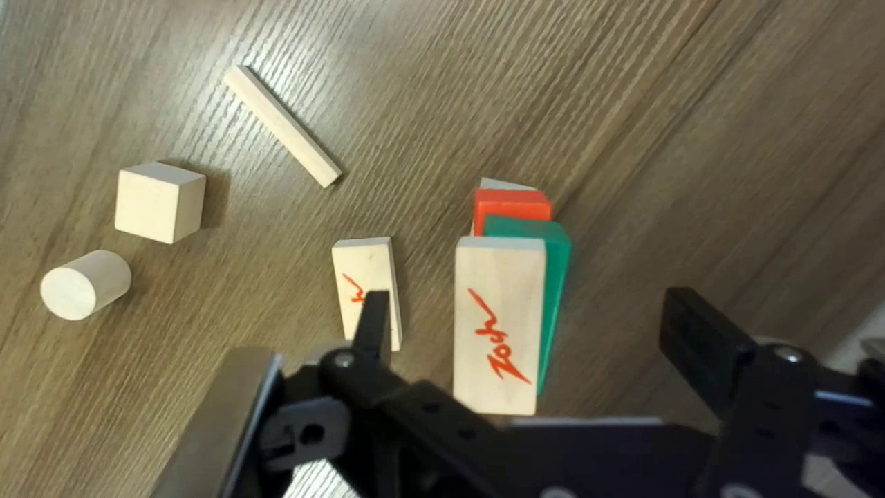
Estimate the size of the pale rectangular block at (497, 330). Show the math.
True size ≈ 6.5 cm
Edge pixels: (494, 413), (501, 238)
Size in pixels = sqrt((501 - 494)^2 + (413 - 238)^2) = 175 px
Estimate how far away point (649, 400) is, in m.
0.282
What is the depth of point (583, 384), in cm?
28.2
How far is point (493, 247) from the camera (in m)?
0.170
